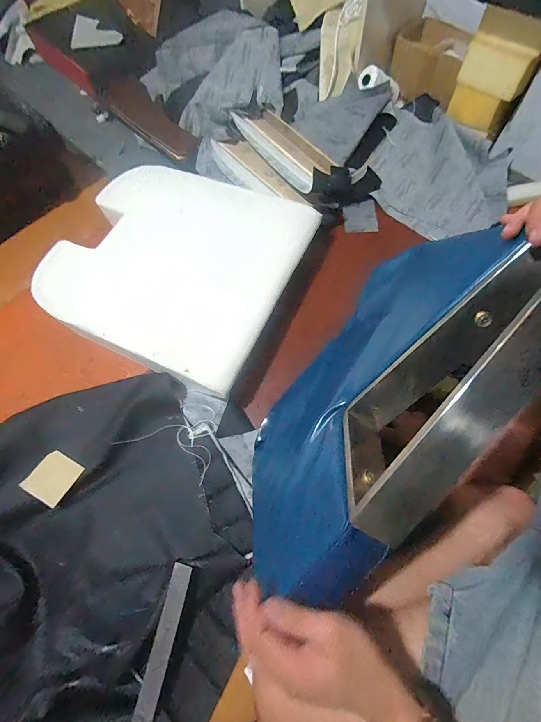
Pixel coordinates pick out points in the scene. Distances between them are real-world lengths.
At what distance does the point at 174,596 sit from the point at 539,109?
1.338 meters

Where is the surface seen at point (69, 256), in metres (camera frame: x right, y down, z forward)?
(-0.477, -0.249, 0.755)

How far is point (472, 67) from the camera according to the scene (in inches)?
30.50

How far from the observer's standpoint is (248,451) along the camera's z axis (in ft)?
2.089

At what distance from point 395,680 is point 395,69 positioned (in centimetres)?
137.2

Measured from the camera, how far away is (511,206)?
2.709 ft

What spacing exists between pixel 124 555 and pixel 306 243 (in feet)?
2.432

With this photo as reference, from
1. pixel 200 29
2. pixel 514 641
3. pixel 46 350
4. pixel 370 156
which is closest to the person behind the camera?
pixel 514 641

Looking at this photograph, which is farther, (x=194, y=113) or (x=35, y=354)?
(x=194, y=113)

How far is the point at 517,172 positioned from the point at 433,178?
0.882ft

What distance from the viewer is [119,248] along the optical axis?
2.555ft

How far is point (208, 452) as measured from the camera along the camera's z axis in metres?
0.628

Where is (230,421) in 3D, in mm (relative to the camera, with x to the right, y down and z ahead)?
(-84, 129, 677)

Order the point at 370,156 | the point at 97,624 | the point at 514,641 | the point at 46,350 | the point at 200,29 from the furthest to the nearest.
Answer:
the point at 200,29 > the point at 370,156 > the point at 46,350 > the point at 97,624 > the point at 514,641

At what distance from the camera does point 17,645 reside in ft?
1.682

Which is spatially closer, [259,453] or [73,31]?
[259,453]

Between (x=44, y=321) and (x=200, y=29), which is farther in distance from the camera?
(x=200, y=29)

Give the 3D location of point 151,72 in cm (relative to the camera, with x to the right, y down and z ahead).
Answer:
(-41.4, -100.2, 110.3)

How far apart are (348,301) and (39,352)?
2.653 feet

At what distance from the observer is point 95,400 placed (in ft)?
2.221

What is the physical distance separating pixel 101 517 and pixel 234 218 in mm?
694

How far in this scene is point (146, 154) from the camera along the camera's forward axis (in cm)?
103.2

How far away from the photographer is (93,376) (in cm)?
76.0
